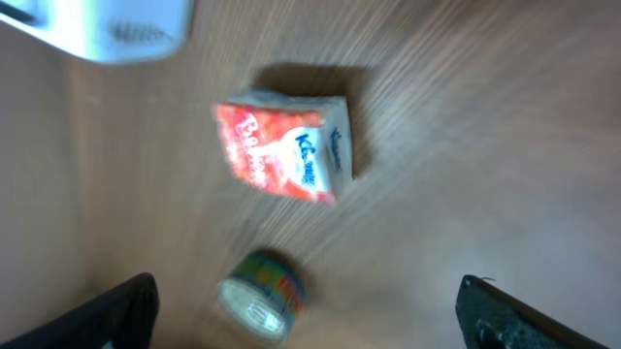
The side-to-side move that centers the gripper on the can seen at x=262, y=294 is 3.5 cm to the left.
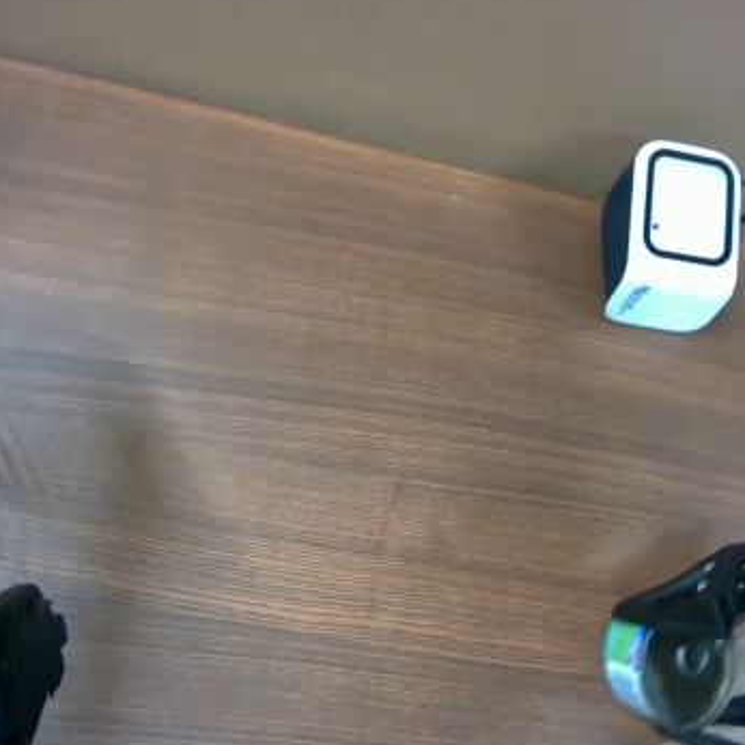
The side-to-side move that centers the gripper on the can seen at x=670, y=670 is 14.6 cm to the right.
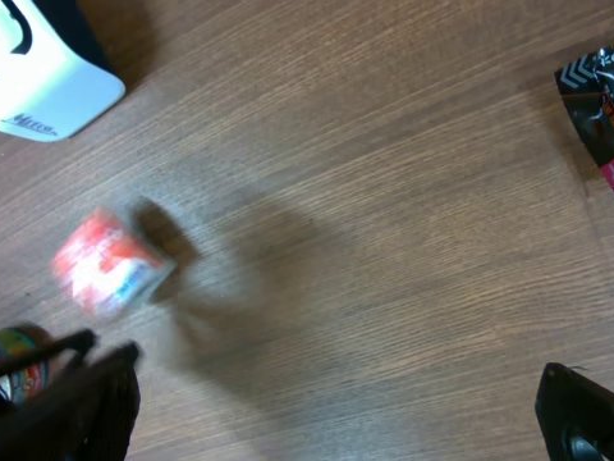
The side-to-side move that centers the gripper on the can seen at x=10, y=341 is 27.8 cm to the left.
